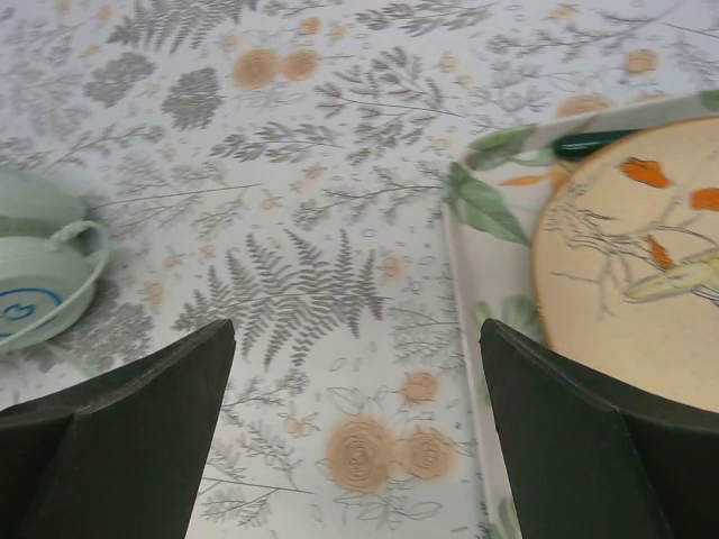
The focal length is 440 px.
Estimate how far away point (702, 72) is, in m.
0.286
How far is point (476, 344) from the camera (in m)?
0.266
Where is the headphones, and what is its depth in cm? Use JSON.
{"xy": [48, 274], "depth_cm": 28.6}
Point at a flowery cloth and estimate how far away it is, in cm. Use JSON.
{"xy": [261, 146], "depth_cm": 34.9}
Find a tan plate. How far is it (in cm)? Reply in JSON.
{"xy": [625, 247], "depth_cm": 25.3}
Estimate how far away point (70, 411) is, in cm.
7.3
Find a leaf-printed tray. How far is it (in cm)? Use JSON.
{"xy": [508, 174], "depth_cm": 29.3}
